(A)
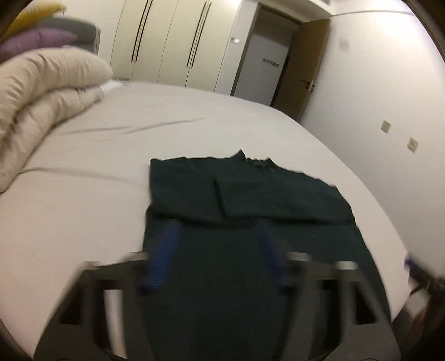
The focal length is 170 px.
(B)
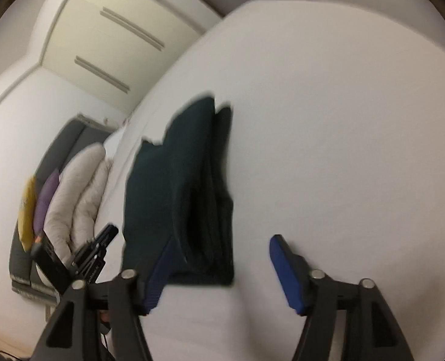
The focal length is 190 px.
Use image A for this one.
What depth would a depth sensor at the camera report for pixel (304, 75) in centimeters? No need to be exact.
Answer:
about 206 centimeters
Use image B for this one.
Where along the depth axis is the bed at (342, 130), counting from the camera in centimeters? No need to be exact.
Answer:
about 11 centimeters
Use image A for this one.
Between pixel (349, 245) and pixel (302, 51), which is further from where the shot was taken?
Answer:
pixel (302, 51)
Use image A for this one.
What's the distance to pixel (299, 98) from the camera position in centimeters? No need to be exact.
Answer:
about 222 centimeters
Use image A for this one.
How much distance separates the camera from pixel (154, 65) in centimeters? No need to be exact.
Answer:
about 183 centimeters
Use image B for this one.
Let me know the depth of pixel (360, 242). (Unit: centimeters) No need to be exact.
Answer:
about 8 centimeters
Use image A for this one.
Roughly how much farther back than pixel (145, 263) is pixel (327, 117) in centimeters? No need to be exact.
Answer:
about 170 centimeters
